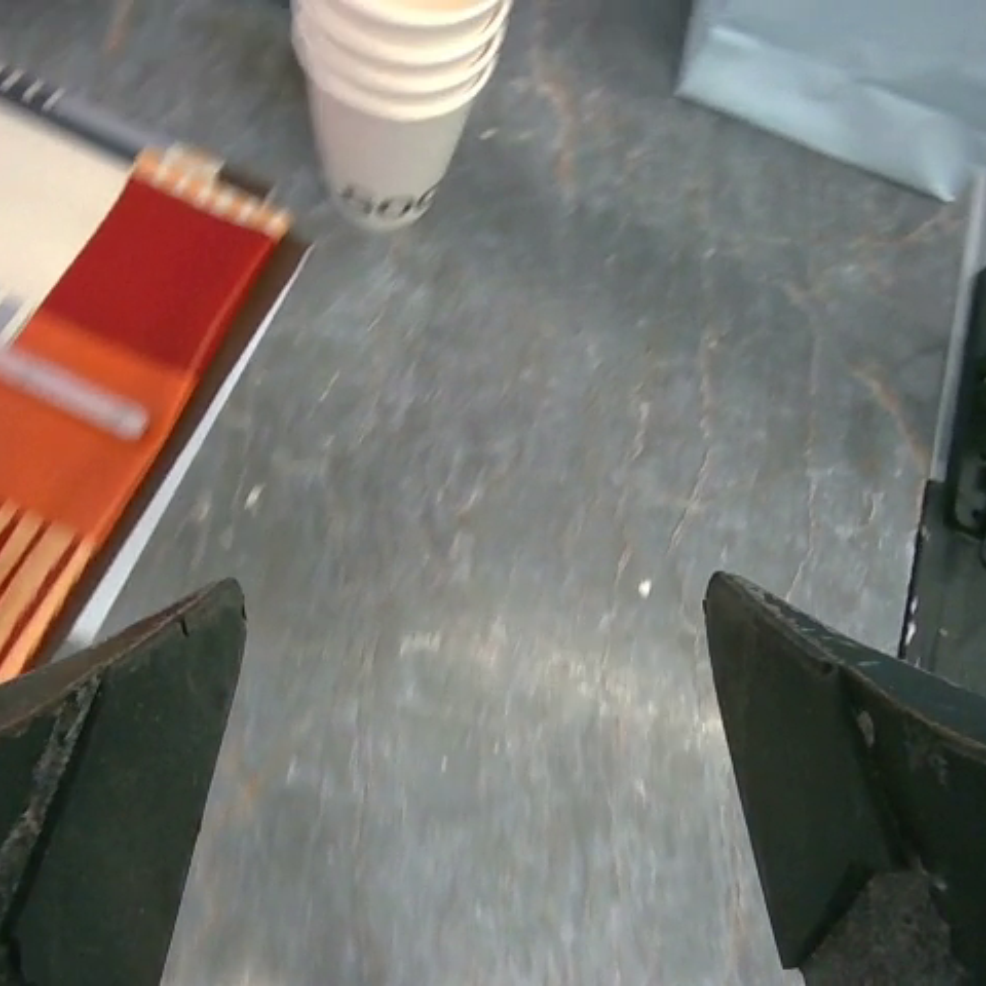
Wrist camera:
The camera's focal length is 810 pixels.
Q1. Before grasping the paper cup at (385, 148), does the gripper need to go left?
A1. yes

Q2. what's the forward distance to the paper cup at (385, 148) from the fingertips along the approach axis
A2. 0.280 m

